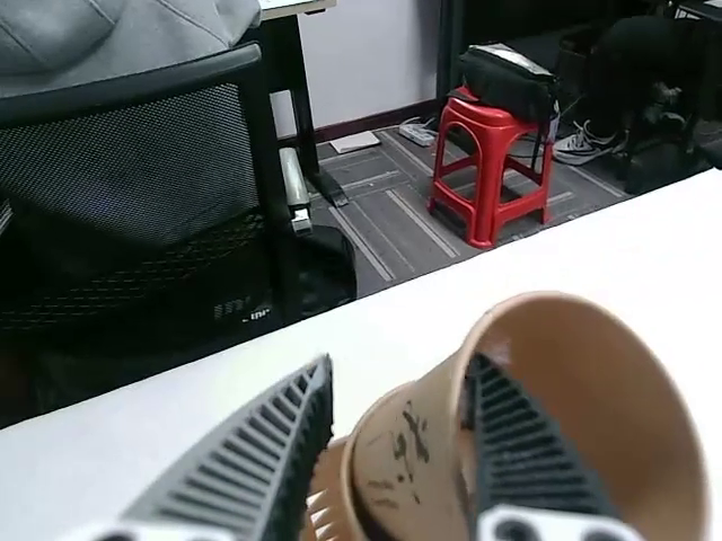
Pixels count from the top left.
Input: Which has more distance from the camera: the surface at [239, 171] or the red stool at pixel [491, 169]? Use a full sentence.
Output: Of the red stool at pixel [491, 169] and the surface at [239, 171], the more distant from the viewpoint is the red stool at pixel [491, 169].
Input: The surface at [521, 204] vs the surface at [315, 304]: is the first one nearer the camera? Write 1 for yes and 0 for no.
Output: 0
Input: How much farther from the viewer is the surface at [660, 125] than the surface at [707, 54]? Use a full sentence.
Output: How much farther the surface at [660, 125] is than the surface at [707, 54] from the camera: 2.1 ft.
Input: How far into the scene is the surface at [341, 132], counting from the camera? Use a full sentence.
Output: The camera depth at the surface at [341, 132] is 8.3 ft.
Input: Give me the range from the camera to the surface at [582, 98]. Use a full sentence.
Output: From where the picture was taken, the surface at [582, 98] is about 7.4 ft away.
